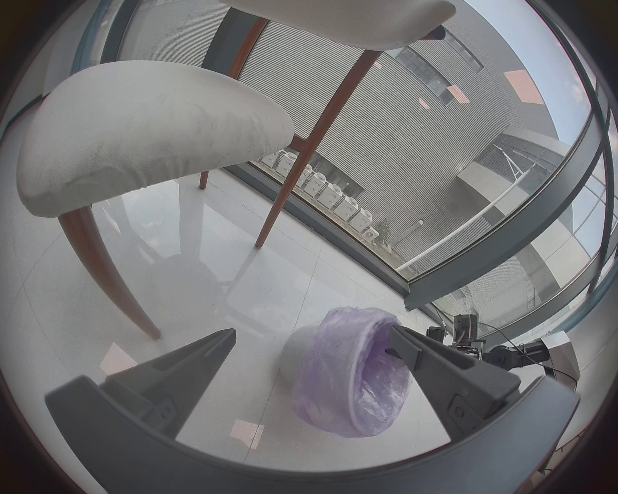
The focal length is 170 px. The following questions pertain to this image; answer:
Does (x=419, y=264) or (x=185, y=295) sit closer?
(x=185, y=295)

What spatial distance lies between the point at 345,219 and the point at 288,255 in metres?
0.352

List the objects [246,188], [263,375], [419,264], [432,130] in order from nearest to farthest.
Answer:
[263,375], [432,130], [246,188], [419,264]

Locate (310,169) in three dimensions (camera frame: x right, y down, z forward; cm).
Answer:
(0.4, -35.0, 69.3)

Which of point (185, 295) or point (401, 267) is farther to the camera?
point (401, 267)

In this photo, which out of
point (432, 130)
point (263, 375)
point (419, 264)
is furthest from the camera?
point (419, 264)

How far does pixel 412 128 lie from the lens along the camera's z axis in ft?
1.563

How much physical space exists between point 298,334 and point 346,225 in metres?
0.557

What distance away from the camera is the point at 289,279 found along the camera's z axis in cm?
58.4

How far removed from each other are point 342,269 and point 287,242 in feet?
0.927

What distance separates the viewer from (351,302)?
2.213 feet

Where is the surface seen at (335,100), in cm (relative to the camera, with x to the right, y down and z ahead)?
(4.7, -26.5, 23.5)

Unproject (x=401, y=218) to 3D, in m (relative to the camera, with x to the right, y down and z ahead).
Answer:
(0.432, -0.140, 0.723)

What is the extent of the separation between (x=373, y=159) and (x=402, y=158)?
0.116m

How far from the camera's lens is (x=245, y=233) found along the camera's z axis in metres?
0.589

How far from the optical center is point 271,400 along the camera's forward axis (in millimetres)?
339

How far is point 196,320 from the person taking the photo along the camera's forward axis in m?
0.359

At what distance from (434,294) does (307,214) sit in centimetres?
78.8

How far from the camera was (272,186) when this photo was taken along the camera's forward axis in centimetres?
71.9

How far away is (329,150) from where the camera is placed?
619mm

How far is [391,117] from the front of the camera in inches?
18.62

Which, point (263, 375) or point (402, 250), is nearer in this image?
point (263, 375)

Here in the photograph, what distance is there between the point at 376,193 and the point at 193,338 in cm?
82.3
